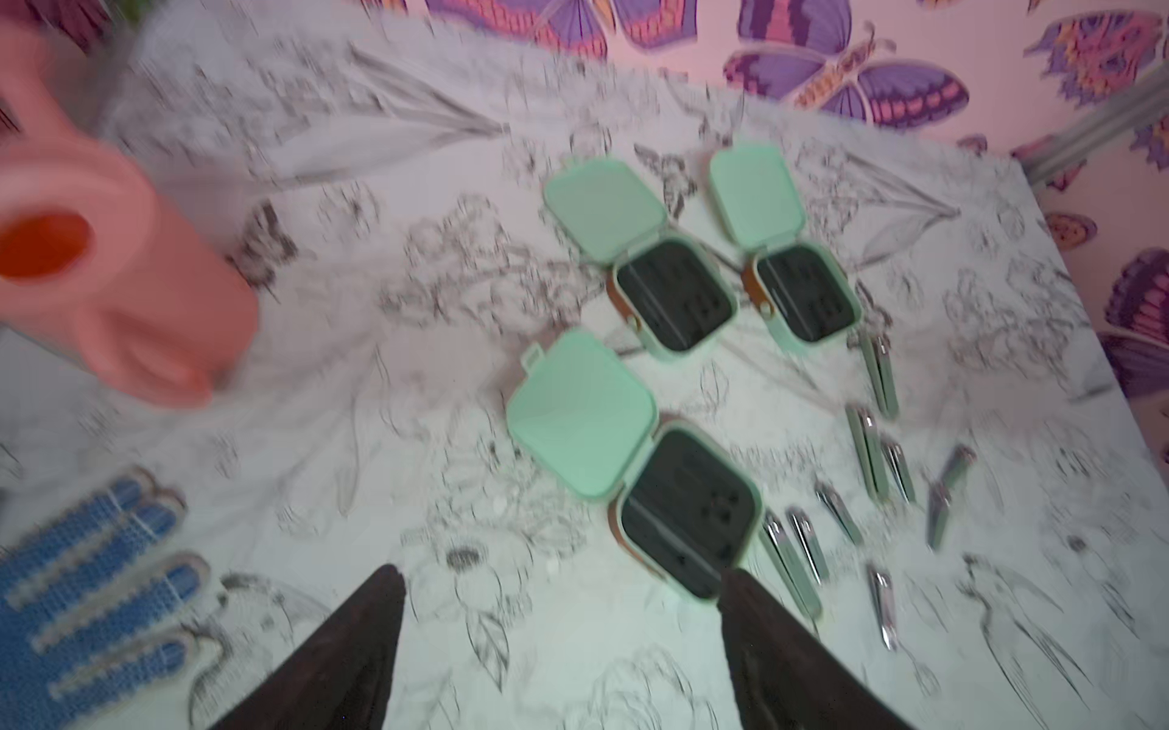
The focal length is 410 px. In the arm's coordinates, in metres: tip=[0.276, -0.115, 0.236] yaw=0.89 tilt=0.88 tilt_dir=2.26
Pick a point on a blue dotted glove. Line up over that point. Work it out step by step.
Blue dotted glove: at (95, 568)
Where the gripper would land: (490, 553)
Error right in the picture ≈ -0.238 m
Error up in the picture ≈ -0.007 m
Picture right, in the arm's axes = (cos(yaw), sin(yaw)) = (cos(0.89), sin(0.89)) = (0.629, 0.777)
Picture up, in the arm's axes = (-sin(yaw), cos(yaw)) = (-0.777, 0.629)
Move = error right × picture right + error up × picture up = -0.238 × (0.629, 0.777) + (-0.007) × (-0.777, 0.629) = (-0.144, -0.189) m
New position = tip + move = (0.276, -0.115) + (-0.144, -0.189) = (0.132, -0.304) m
Length of the move = √((-0.144)² + (-0.189)²) = 0.238 m
Lined up before the move (within 0.02 m)? 0.238 ≥ 0.02, so no
